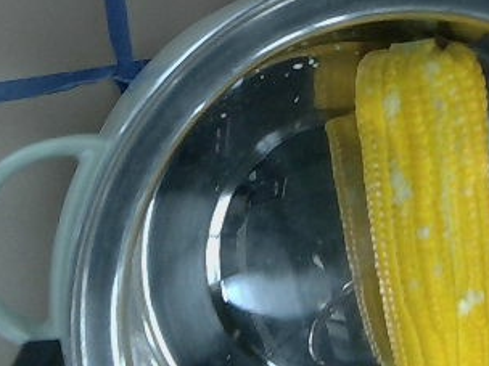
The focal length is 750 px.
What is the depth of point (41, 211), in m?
0.356
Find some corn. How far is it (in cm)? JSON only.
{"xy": [422, 97], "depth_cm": 27.7}
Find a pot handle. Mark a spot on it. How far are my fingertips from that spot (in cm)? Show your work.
Where the fingertips would meet: pixel (285, 355), depth ≈ 16.0 cm
Pot handle: pixel (50, 150), depth ≈ 24.0 cm
Ahead = object depth - fingertip depth = 24.0 - 16.0 = 8.0 cm
Right of the fingertips ≈ -6.9 cm
Down from the fingertips ≈ -3.7 cm
Distance = √(ahead² + right² + down²) = √(8.0² + (-6.9)² + (-3.7)²) = 11.2 cm
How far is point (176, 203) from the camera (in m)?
0.313
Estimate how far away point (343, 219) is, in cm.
33.5
